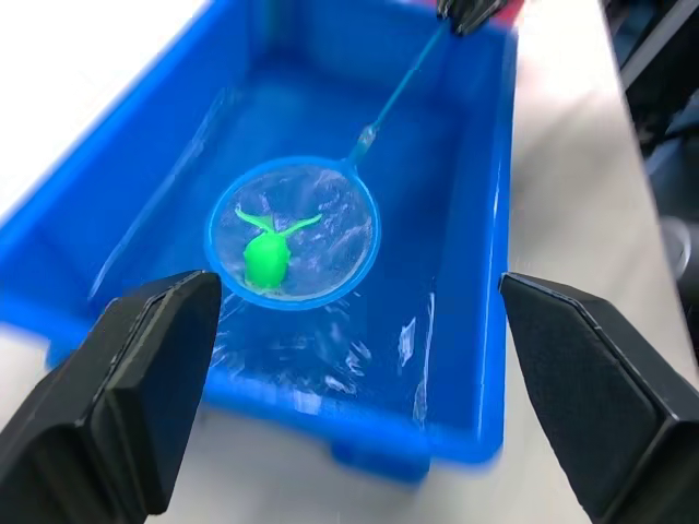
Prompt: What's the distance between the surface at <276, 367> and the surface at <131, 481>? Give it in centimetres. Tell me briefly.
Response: The surface at <276, 367> and the surface at <131, 481> are 13.2 centimetres apart.

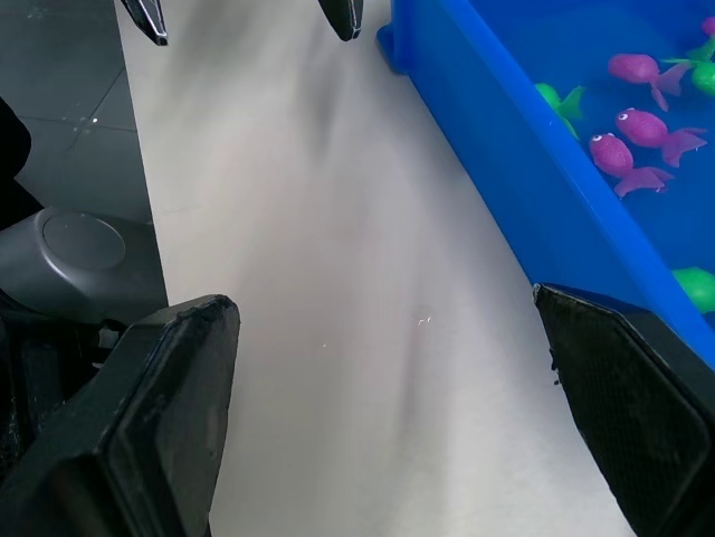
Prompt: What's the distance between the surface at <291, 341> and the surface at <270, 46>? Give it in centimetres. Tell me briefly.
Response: The surface at <291, 341> and the surface at <270, 46> are 20.4 centimetres apart.

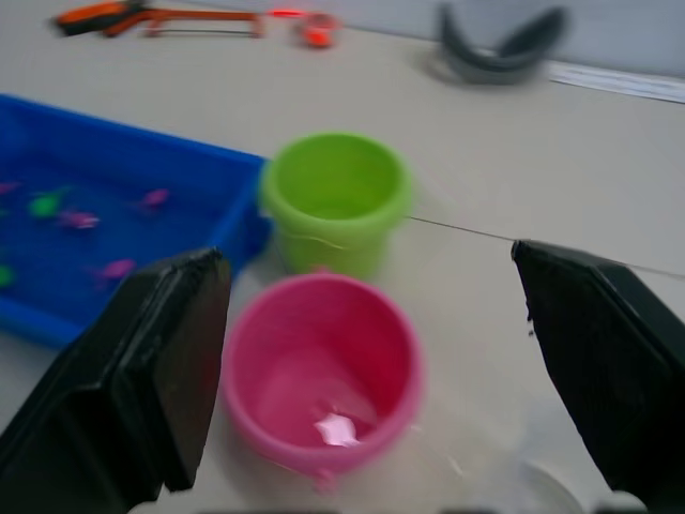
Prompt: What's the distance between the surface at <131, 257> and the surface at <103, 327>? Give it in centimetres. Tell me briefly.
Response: The surface at <131, 257> and the surface at <103, 327> are 30.8 centimetres apart.

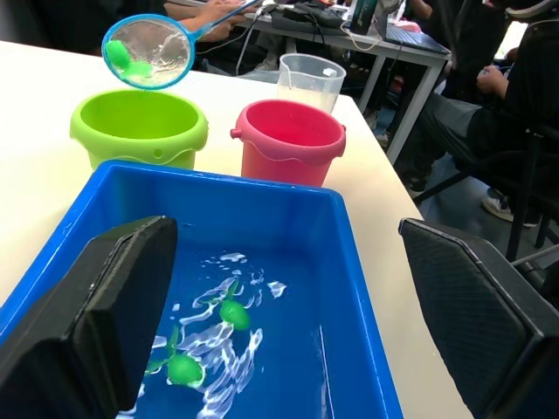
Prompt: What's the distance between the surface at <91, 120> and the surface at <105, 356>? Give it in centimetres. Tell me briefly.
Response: The surface at <91, 120> and the surface at <105, 356> are 29.7 centimetres apart.

